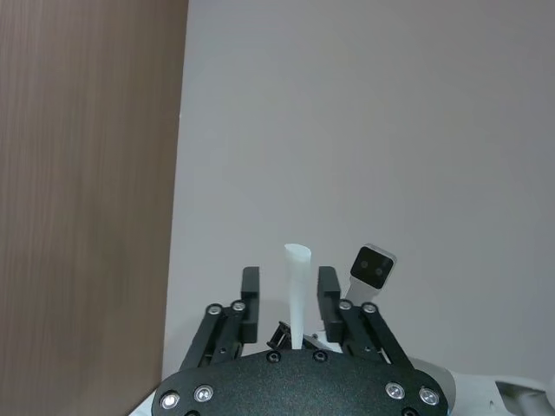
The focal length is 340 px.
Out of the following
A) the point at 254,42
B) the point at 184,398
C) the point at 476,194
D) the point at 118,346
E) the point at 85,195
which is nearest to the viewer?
the point at 184,398

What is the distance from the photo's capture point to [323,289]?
172 mm

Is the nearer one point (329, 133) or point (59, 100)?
point (59, 100)

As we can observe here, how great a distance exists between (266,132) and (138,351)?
22.33 inches

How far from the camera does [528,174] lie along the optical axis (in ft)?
2.317

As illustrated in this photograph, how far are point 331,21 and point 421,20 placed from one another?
0.193m

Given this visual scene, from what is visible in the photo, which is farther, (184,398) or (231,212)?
(231,212)

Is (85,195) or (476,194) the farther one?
(476,194)

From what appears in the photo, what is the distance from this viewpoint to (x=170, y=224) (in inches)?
33.03

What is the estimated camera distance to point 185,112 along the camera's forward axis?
82.7cm

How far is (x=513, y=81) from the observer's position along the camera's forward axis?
0.706 metres

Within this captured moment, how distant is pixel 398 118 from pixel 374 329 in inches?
26.84

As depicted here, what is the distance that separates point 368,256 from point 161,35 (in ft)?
2.124

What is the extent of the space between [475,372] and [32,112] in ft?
3.088

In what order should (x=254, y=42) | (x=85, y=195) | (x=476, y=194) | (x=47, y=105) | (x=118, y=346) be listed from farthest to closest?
(x=254, y=42) > (x=476, y=194) > (x=118, y=346) > (x=85, y=195) > (x=47, y=105)

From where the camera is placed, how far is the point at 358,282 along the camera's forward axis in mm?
410

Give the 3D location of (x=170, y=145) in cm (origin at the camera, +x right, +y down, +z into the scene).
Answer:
(-24.9, -15.1, 80.0)

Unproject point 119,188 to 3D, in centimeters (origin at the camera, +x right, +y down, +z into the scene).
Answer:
(-29.2, -3.9, 63.0)

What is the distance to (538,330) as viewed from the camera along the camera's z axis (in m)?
0.712

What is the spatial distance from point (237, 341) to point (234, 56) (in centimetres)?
77.9

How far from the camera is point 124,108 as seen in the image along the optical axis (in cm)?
62.5

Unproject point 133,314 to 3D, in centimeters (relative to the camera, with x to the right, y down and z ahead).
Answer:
(-30.0, 21.9, 71.0)

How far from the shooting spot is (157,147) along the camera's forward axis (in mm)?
746
